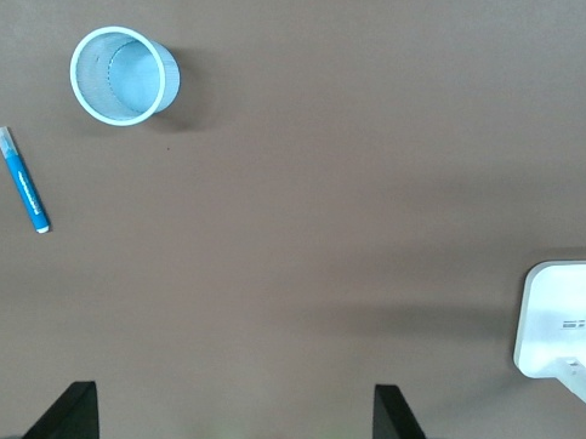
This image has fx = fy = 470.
What's the depth to the surface at (x=374, y=148) in mm?
565 mm

Point to the blue cup, then give the depth in mm.
(x=121, y=77), 524 mm

